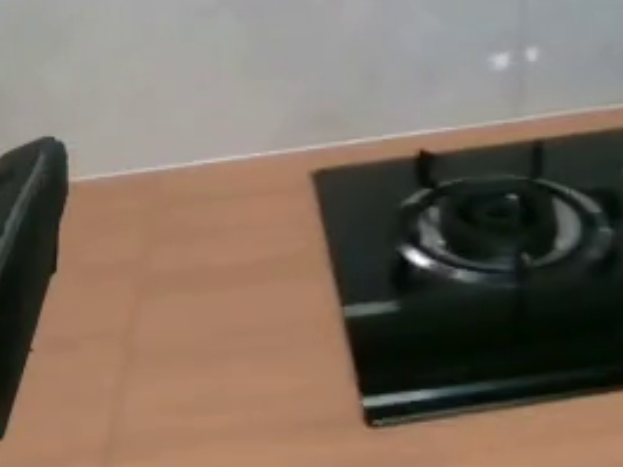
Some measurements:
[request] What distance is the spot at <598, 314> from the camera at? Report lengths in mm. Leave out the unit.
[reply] 683
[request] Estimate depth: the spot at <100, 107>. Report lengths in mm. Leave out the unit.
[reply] 987
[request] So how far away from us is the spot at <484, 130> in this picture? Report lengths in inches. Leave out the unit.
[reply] 41.1
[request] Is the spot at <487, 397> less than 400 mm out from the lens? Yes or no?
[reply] no
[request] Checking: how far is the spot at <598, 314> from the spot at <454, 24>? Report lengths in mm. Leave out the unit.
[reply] 458
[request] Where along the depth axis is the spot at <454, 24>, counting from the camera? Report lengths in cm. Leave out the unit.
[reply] 98.2
